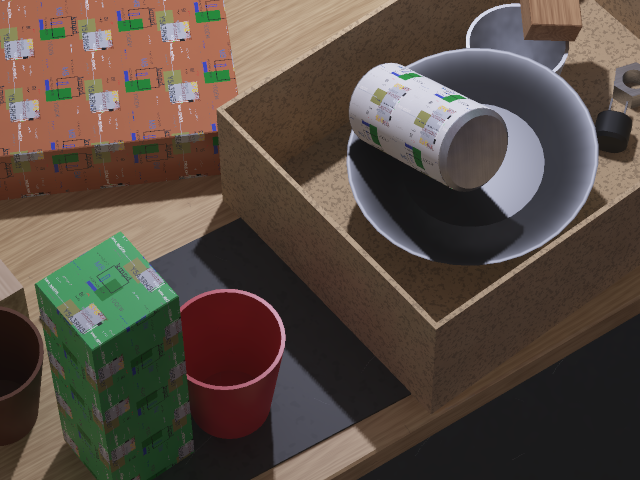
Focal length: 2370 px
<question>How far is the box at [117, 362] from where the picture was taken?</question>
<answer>5.3 feet</answer>
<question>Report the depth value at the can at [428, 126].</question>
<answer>5.8 feet</answer>
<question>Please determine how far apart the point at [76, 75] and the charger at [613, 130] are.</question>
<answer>1.4 feet</answer>
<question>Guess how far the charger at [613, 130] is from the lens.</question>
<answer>6.3 feet</answer>
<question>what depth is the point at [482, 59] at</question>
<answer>6.2 feet</answer>
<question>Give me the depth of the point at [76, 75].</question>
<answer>6.3 feet</answer>
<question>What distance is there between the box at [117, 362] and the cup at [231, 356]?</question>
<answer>0.7 feet</answer>
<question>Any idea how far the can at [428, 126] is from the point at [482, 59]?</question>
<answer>0.5 feet</answer>
